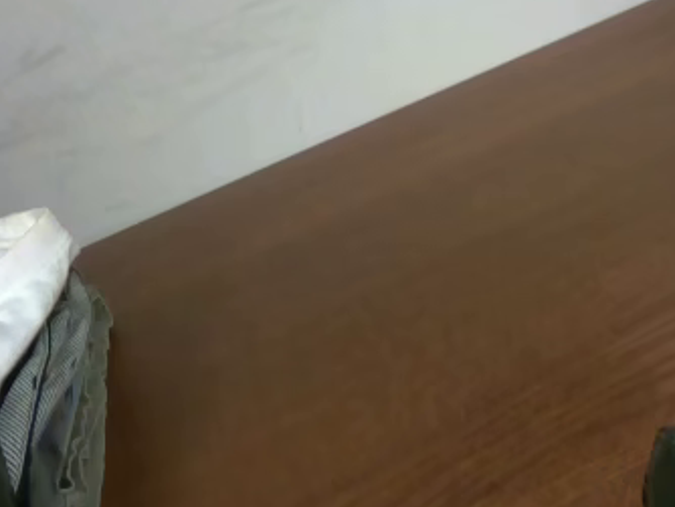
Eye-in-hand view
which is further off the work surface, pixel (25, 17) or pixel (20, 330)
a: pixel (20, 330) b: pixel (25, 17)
b
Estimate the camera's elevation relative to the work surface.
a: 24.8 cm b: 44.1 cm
a
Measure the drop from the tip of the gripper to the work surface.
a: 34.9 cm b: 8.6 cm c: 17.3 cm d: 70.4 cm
c
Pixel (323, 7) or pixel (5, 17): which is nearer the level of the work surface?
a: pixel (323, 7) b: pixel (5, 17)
a
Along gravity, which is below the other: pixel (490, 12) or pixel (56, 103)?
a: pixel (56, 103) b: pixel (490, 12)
b
